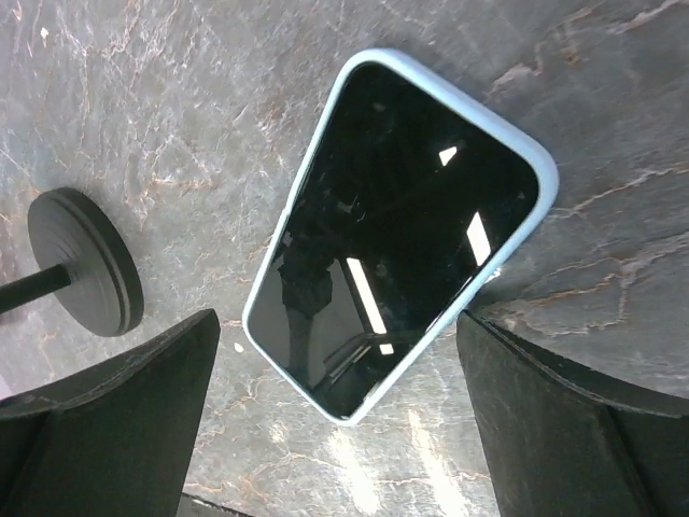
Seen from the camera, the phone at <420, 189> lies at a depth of 13 cm.
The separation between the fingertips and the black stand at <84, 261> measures 21 cm.
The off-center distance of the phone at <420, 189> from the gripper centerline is 3 cm to the right.
